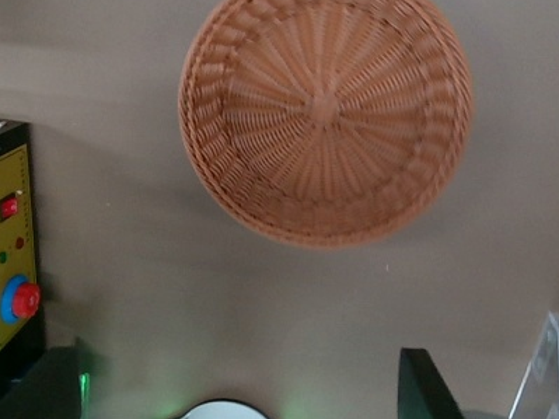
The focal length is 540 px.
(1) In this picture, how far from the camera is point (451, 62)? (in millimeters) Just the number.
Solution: 512
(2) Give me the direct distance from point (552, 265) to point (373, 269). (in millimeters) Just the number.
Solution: 209
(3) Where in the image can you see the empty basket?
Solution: (325, 102)
